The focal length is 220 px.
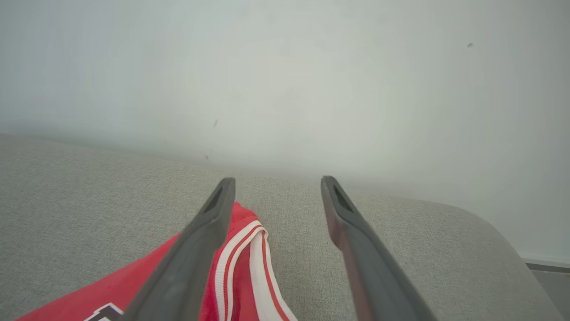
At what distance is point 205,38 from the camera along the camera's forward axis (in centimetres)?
33.6

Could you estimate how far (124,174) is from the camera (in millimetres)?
306

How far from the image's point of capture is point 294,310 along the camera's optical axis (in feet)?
0.620

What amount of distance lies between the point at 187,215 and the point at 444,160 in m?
0.466

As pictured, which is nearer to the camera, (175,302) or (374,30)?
(175,302)

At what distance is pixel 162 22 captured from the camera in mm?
327

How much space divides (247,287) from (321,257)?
0.273 feet

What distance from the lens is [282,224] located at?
264 millimetres

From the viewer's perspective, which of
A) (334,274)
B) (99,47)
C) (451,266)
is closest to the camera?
(334,274)

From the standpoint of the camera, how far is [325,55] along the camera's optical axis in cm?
33.6

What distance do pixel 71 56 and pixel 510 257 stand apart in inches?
29.89

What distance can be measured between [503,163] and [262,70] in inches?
19.47

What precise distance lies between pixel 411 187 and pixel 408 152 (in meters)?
0.090

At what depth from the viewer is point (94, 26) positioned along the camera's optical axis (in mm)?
336

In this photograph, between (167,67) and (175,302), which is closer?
(175,302)

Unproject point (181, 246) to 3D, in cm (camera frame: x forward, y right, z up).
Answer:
(7.0, -3.4, -2.2)

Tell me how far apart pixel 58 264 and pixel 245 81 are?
1.104 feet

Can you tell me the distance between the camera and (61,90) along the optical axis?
40.9 centimetres

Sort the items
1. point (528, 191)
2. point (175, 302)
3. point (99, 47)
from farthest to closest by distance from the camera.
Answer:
point (528, 191), point (99, 47), point (175, 302)

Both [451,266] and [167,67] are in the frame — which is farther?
[167,67]

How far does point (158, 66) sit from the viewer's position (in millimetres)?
368

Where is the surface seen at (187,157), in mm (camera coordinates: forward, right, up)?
(479, -217, 45)

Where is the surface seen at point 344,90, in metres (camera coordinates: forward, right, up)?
(0.365, 0.098, 0.146)
